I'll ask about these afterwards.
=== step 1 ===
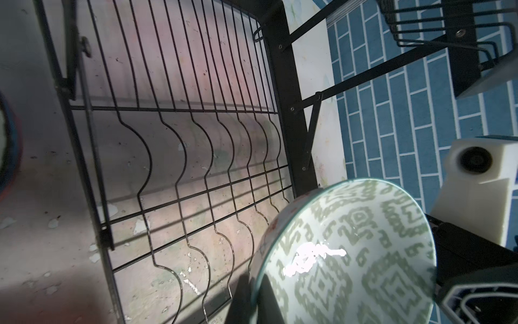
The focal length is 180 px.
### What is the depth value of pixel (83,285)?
0.155 m

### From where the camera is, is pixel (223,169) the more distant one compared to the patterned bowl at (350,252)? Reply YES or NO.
YES

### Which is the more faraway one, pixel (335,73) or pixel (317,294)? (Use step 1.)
pixel (335,73)

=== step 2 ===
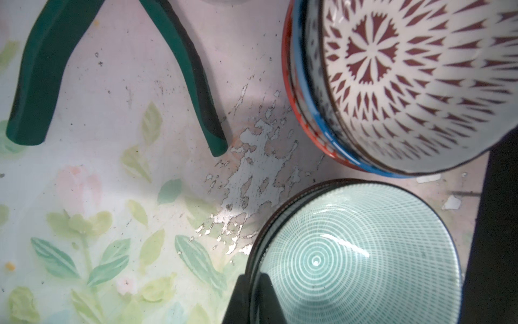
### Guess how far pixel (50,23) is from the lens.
0.121 m

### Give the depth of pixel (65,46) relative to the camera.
0.135 m

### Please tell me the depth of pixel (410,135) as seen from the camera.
0.100 m

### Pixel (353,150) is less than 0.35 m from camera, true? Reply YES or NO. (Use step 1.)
NO

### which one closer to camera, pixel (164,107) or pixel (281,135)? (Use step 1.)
pixel (164,107)

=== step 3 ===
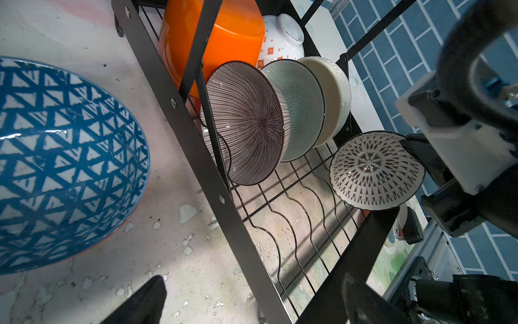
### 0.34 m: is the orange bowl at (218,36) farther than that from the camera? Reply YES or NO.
NO

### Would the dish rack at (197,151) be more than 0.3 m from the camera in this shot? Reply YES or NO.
NO

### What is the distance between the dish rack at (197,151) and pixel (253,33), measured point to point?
0.130 m

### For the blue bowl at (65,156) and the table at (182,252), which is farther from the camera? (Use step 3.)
the table

